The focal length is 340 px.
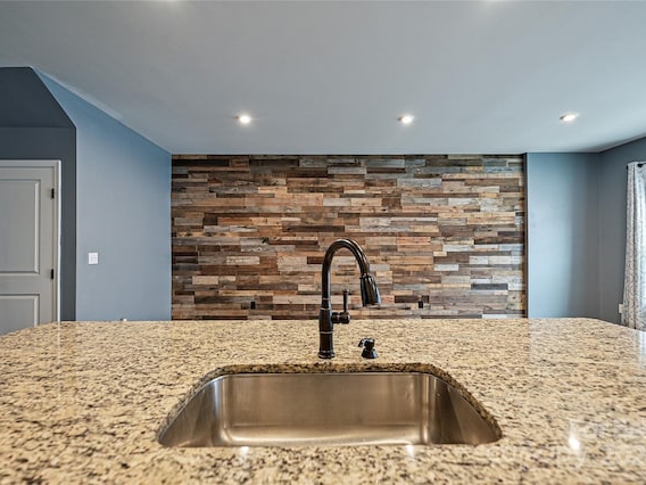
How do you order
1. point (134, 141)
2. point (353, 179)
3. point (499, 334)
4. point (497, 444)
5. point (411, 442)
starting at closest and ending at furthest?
point (497, 444), point (411, 442), point (499, 334), point (134, 141), point (353, 179)

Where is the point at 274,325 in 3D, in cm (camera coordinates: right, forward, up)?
(-20, 141, -34)

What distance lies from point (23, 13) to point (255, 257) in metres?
3.42

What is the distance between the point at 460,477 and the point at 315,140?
4148 millimetres

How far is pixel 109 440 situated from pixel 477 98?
338 centimetres

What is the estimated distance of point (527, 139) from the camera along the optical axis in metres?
4.23

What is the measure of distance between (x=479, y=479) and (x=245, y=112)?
11.2 feet

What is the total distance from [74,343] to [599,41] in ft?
10.5

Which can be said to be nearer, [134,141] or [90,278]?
[90,278]

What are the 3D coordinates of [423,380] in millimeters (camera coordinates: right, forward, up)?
(262, 898, -360)

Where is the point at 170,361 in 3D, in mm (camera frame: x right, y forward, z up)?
(-413, 931, -321)

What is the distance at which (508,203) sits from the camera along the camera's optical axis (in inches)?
195

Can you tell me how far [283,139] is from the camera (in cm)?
422

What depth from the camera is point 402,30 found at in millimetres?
2070

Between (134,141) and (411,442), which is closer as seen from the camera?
(411,442)

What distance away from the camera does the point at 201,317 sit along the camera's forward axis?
4.90m

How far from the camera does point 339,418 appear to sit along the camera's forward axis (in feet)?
2.94

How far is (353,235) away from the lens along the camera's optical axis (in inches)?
194

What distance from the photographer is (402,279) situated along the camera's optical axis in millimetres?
4930

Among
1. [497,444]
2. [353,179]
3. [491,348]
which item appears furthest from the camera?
[353,179]

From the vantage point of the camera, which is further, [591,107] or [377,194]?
[377,194]

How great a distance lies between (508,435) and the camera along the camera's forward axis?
0.55 m

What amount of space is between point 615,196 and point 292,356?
17.9ft
